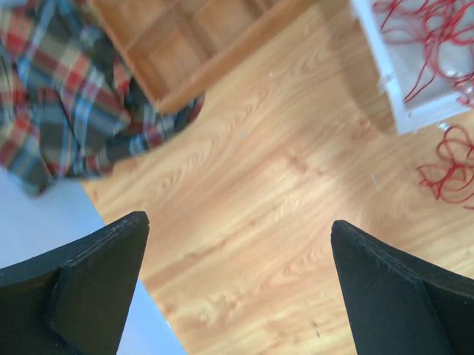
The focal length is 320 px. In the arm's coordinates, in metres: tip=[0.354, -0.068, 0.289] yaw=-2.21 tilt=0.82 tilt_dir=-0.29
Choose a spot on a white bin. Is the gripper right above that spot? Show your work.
White bin: pixel (435, 105)
Where the gripper would land: (316, 173)
Gap right in the picture ≈ 0.119 m
Gap up in the picture ≈ 0.077 m
Picture right, in the arm's axes = (cos(yaw), sin(yaw)) = (cos(-2.21), sin(-2.21)) = (-0.597, -0.803)
Picture up, in the arm's axes = (-sin(yaw), cos(yaw)) = (0.803, -0.597)
Move = gap right · picture right + gap up · picture up = 0.119 · (-0.597, -0.803) + 0.077 · (0.803, -0.597) = (-0.009, -0.142) m
Goal = tip + move = (0.354, -0.068) + (-0.009, -0.142) = (0.345, -0.210) m
Length of the move = √((-0.009)² + (-0.142)²) = 0.142 m
Lined up (within 0.02 m)? 0.142 ≥ 0.02, so no
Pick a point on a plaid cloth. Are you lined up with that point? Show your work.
Plaid cloth: pixel (69, 118)
Where the gripper would land: (316, 173)
Gap right in the picture ≈ -0.343 m
Gap up in the picture ≈ 0.068 m
Picture right, in the arm's axes = (cos(yaw), sin(yaw)) = (cos(-2.21), sin(-2.21)) = (-0.597, -0.803)
Picture up, in the arm's axes = (-sin(yaw), cos(yaw)) = (0.803, -0.597)
Move = gap right · picture right + gap up · picture up = -0.343 · (-0.597, -0.803) + 0.068 · (0.803, -0.597) = (0.259, 0.235) m
Goal = tip + move = (0.354, -0.068) + (0.259, 0.235) = (0.613, 0.167) m
Length of the move = √(0.259² + 0.235²) = 0.350 m
Lined up (within 0.02 m)? 0.350 ≥ 0.02, so no
